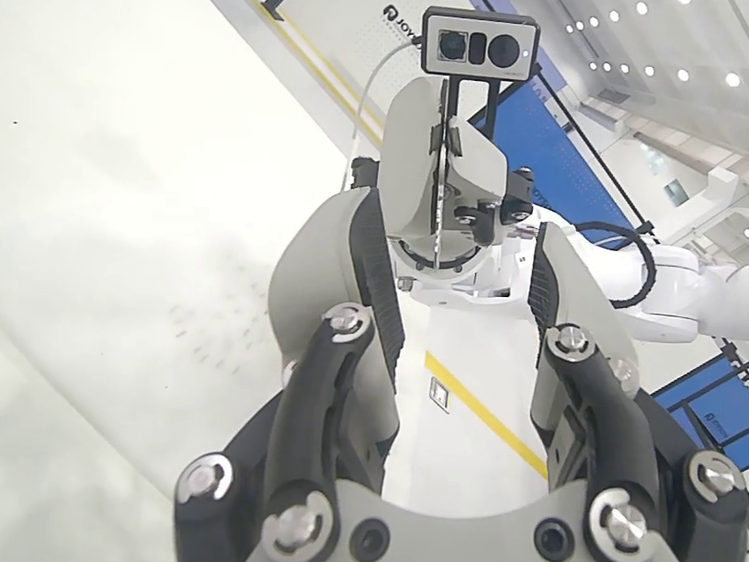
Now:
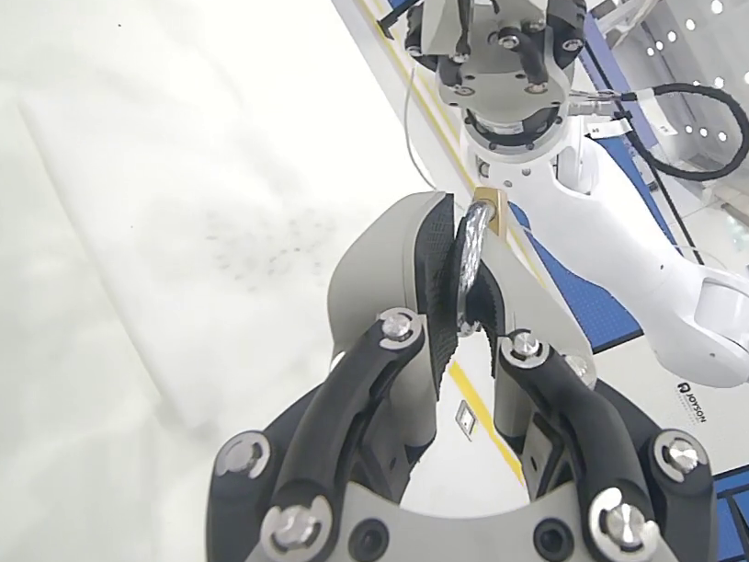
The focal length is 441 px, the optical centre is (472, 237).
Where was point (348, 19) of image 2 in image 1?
[229, 10]
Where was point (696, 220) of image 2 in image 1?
[612, 153]
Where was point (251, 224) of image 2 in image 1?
[214, 302]
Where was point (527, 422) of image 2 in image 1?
on the gripper
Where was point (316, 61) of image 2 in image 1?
[226, 92]
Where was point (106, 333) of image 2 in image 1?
[112, 474]
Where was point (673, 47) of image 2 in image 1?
out of view
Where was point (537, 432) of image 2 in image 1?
on the gripper
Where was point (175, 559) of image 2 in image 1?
out of view
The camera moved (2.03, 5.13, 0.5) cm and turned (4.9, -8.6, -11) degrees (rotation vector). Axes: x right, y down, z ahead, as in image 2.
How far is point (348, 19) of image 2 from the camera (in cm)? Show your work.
Match in image 1: (229, 10)
Lens distortion: too large to triangulate
Depth by eye ≈ 253.6 cm
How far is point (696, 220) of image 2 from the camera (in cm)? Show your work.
Match in image 1: (612, 153)
Lens distortion: small
Corrected for the turn = (612, 153) rotated by (-4.9, 8.6, 11) degrees = (698, 223)
Shift in y = 223 - 220 = 3 px, too small to triangulate
Depth by eye ≈ 663.2 cm
